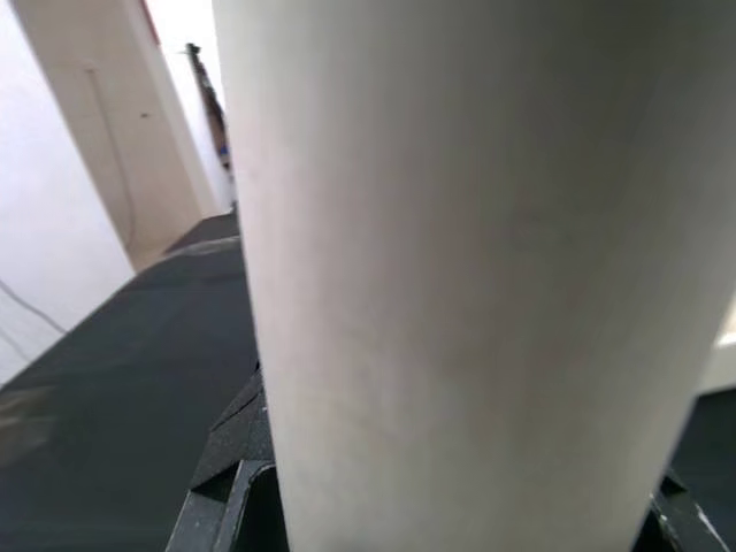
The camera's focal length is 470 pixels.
1. Checking: how far is the surface at (649, 246) from the surface at (320, 514), in centimeters? Round it. Leave out the unit.
5
2. Checking: how far is the surface at (445, 397) from the surface at (604, 390), in centimeters? Round it. Leave out the unit.
2
3. Checking: how far is the surface at (520, 331) from the surface at (664, 212), in centimeters? Round it. Leave out the unit.
2
4. How far back from the lens is the surface at (649, 246), in centimeters? Round it. Leave out the unit.
5
5. How far is the surface at (320, 514) from where the picture was taken, in centimeters? Round it. Leave out the unit.
6
6. From this vantage point, how far off is the surface at (520, 331), in centimeters? Round it. Leave out the unit.
5
7. Could you estimate how far the surface at (604, 390) is from the camera, in centimeters? Round it. Leave out the unit.
5
8. Let me know the depth of the surface at (664, 212). Measure in centimeters. Round it. Leave out the unit.
4
